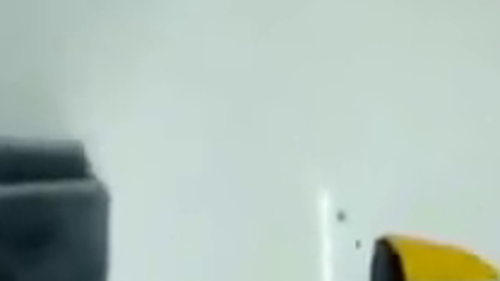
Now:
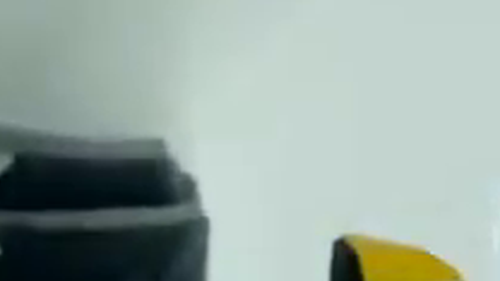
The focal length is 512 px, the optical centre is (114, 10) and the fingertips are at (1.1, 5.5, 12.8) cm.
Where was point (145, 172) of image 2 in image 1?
[69, 161]
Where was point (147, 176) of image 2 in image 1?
[71, 164]
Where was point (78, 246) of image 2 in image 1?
[17, 206]
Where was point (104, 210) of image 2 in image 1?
[36, 182]
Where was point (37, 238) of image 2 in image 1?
out of view
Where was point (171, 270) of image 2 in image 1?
[82, 224]
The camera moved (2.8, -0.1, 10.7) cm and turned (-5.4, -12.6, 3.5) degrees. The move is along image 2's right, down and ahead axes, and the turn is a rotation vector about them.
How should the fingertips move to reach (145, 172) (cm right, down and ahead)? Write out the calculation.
Same point in image 1: (69, 161)
Lens distortion: small
With the camera's turn undone = (69, 161) rotated by (5.4, 12.6, -3.5) degrees = (190, 109)
Shift in y = 109 - 172 = -63 px
Pixels from centre = 109 - 10 = 99 px
Depth = (focal length * move down - pixels from centre * move ahead) / shift = (512 * (-0.1) - 99 * 10.7) / (-63) = (-51.2 - 1059.3) / (-63) = -1110.5 / (-63) = 17.6 cm
Right of the camera ≈ 1.1 cm
Down from the camera ≈ 5.8 cm
From the fingertips = (right, down, depth) - fingertips = (1.1, 5.8, 17.6) - (1.1, 5.5, 12.8) = (0.0, 0.3, 4.8) cm
Would the fingertips close on that exact spot? no
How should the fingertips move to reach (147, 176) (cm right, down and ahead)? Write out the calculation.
Same point in image 1: (71, 164)
Lens distortion: small
With the camera's turn undone = (71, 164) rotated by (5.4, 12.6, -3.5) degrees = (192, 112)
Shift in y = 112 - 176 = -64 px
Pixels from centre = 112 - 10 = 102 px
Depth = (focal length * move down - pixels from centre * move ahead) / shift = (512 * (-0.1) - 102 * 10.7) / (-64) = (-51.2 - 1091.4) / (-64) = -1142.6 / (-64) = 17.9 cm
Right of the camera ≈ 1.2 cm
Down from the camera ≈ 6.0 cm
From the fingertips = (right, down, depth) - fingertips = (1.2, 6.0, 17.9) - (1.1, 5.5, 12.8) = (0.1, 0.5, 5.1) cm
Would the fingertips close on that exact spot? no
